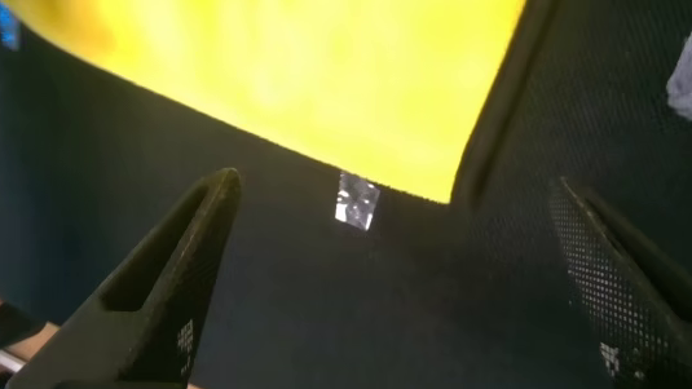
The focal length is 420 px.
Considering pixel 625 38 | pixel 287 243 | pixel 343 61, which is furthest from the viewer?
pixel 287 243

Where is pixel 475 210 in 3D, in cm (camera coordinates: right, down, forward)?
(5.7, 0.7, 18.3)

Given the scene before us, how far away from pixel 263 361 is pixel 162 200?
11.7cm

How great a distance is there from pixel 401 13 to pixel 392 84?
27mm

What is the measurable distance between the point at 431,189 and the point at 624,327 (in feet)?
0.35

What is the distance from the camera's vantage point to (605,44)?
0.15 m

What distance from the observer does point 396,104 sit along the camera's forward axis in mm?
178

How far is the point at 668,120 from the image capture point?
0.483ft

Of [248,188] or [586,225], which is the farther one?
[248,188]

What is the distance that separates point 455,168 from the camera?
0.18 meters

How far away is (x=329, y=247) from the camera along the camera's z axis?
21.8cm

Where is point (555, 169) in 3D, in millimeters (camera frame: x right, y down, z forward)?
(84, -10, 166)

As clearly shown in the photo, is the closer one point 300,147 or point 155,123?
point 300,147

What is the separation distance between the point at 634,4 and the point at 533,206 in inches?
3.14

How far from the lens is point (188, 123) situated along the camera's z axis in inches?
8.84

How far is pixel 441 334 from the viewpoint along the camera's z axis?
211 mm

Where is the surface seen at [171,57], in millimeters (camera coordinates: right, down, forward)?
(-86, -68, 212)

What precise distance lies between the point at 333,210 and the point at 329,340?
82 millimetres

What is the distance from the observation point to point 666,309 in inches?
2.98

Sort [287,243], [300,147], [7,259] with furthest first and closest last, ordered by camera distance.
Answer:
[7,259], [287,243], [300,147]

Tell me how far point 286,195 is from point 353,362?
104 mm

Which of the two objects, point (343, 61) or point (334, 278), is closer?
point (343, 61)

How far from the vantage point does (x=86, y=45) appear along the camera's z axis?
228mm
